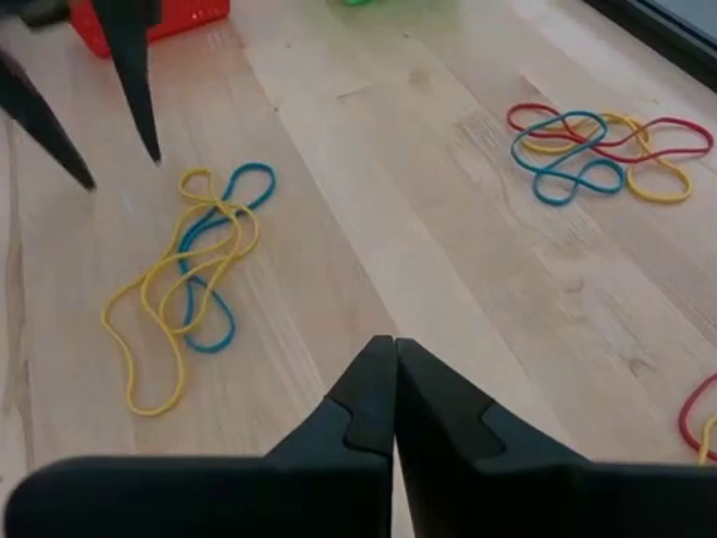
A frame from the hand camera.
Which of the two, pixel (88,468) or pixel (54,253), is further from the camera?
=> pixel (54,253)
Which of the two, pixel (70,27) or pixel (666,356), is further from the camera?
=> pixel (70,27)
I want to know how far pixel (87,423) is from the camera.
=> 0.233 m
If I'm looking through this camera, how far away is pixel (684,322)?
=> 0.255 m
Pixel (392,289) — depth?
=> 0.272 m
